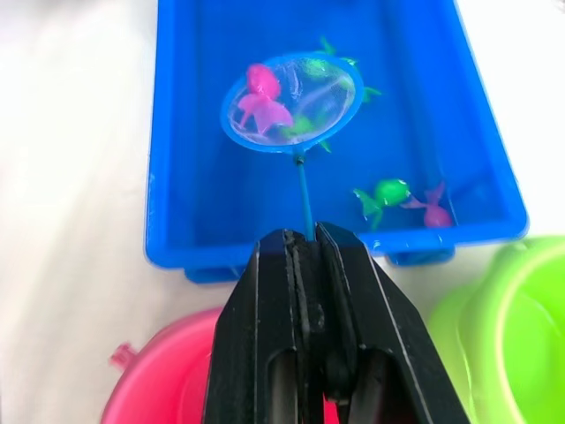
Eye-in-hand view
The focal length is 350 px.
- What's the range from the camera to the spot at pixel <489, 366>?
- 0.143 m.
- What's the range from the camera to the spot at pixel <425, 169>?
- 0.245 m.
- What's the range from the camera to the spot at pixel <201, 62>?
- 0.288 m.
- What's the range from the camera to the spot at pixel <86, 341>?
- 0.230 m.
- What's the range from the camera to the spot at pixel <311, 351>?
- 0.061 m.
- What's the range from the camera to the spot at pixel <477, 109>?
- 0.200 m.
